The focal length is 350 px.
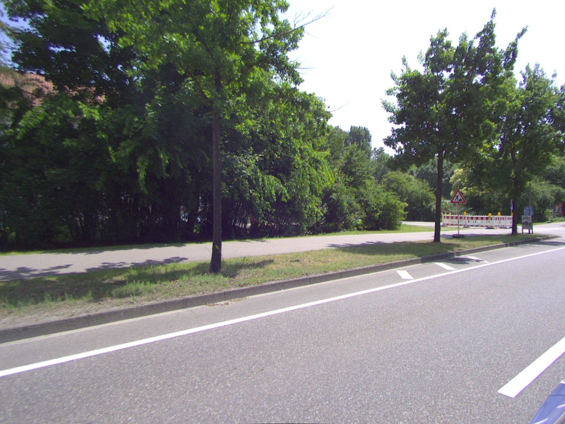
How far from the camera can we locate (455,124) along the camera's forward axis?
42.7 ft

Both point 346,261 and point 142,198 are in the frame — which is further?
point 142,198

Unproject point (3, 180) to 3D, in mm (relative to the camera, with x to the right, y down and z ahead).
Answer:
(-9228, -1002, 11791)

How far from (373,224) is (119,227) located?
56.5ft

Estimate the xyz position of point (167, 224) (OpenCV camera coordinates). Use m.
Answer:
(-5.75, 0.62, 17.71)

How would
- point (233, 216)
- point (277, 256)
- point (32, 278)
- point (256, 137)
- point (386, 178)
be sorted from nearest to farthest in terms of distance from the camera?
point (32, 278) < point (277, 256) < point (256, 137) < point (233, 216) < point (386, 178)

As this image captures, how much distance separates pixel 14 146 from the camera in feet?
42.9

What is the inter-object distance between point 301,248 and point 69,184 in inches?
296

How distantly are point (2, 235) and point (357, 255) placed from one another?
1380cm

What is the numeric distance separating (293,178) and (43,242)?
11.0m

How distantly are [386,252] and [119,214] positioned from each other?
35.2 feet

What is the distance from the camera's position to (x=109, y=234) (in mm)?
13954

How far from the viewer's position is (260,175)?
1503cm

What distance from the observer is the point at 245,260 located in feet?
29.3

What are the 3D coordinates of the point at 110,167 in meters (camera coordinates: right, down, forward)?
(-5.46, -1.36, 11.25)

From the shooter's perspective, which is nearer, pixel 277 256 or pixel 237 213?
pixel 277 256

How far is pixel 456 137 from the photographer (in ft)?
42.6

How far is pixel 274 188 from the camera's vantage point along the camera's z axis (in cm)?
1410

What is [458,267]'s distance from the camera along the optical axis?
9046 millimetres

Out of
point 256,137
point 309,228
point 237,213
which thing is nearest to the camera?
point 256,137

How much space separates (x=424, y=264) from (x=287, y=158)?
1039 cm

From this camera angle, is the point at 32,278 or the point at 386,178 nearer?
the point at 32,278

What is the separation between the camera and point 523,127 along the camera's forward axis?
19.5 metres
